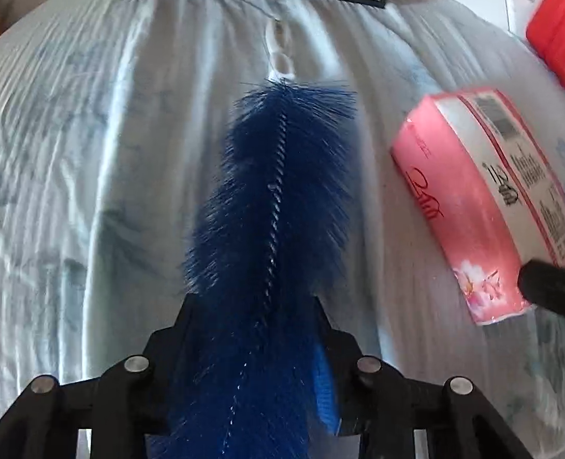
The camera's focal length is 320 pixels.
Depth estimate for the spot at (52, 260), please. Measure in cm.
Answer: ~12 cm.
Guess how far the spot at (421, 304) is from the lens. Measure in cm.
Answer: ~14 cm.
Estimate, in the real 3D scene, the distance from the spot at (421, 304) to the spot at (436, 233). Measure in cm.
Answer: ~4 cm.
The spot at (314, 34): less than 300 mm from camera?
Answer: Yes.
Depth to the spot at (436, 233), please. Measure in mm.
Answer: ~159 mm.
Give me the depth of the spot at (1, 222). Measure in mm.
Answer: ~117 mm.
